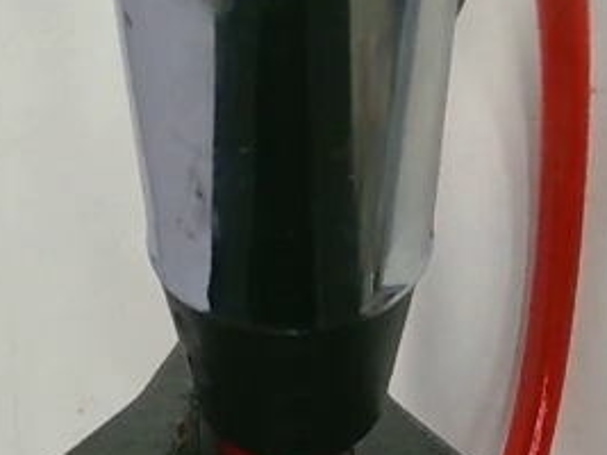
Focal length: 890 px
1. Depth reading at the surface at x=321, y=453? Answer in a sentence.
The depth is 0.091 m.
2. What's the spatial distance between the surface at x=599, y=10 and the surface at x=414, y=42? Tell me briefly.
About 0.193 m.
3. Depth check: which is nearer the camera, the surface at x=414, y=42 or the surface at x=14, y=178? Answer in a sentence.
The surface at x=414, y=42 is in front.
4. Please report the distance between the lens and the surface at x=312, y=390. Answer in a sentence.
The surface at x=312, y=390 sits about 0.084 m away.
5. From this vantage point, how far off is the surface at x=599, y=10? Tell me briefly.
Maybe 0.238 m.
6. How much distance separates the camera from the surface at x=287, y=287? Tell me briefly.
About 0.075 m from the camera.
